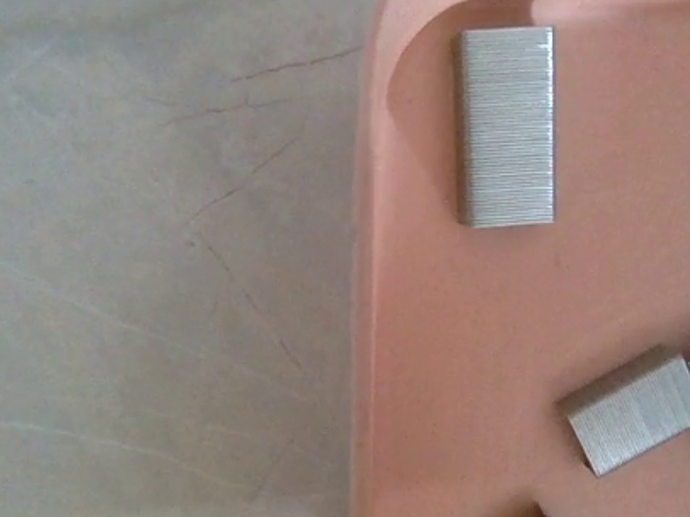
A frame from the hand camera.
Quick check: width of the staples at column 507, row 124? Reply in plain English.
roughly 1.4 cm
Measure the staples at column 507, row 124 for me, longest side. Reply in plain English.
Estimated 2.6 cm.
The staples at column 507, row 124 to the tray at column 617, row 145, how far? Reply in plain English.
About 1.8 cm.
